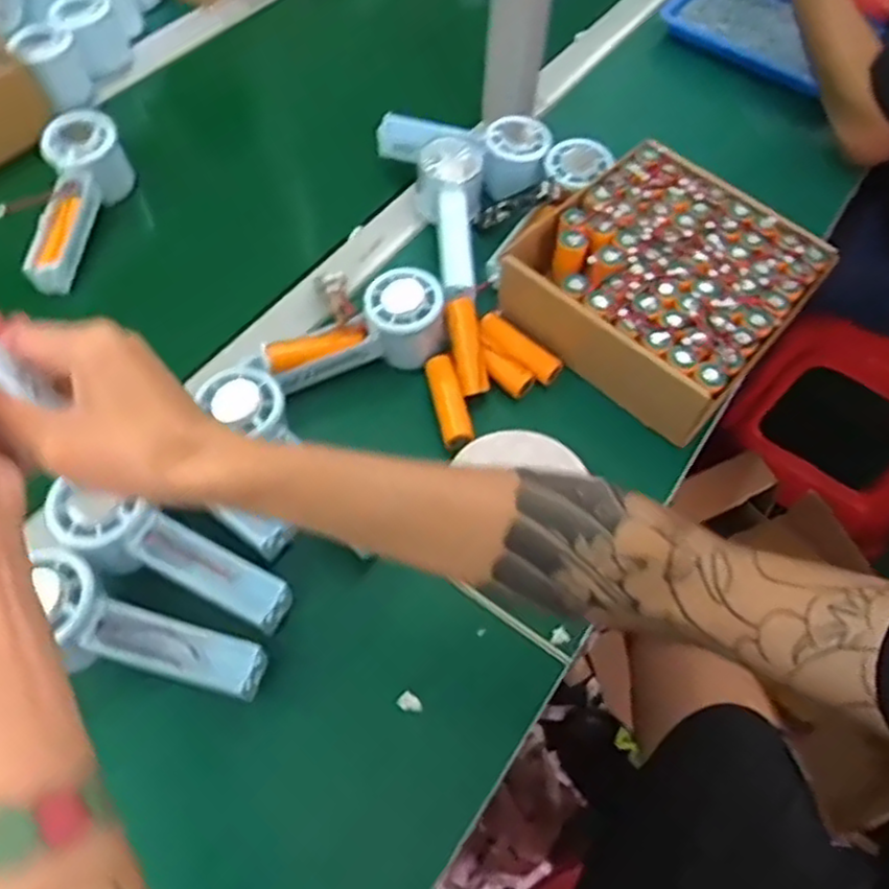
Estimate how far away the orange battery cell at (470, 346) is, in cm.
56.2
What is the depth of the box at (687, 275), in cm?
59.0
